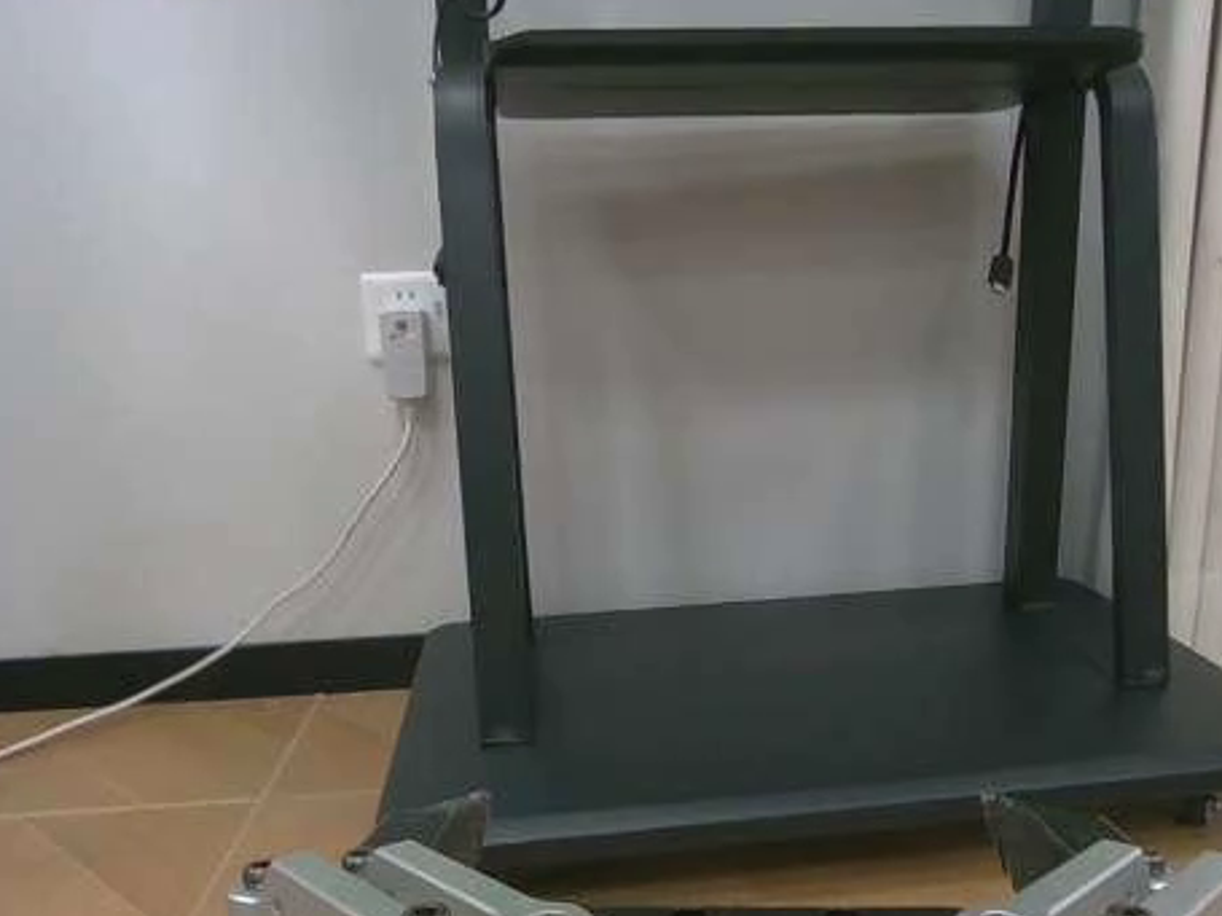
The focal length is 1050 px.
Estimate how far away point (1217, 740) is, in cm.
77.7
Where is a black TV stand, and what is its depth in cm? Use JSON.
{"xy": [627, 734], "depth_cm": 82.0}
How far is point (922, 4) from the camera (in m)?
1.00
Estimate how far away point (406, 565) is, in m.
1.10
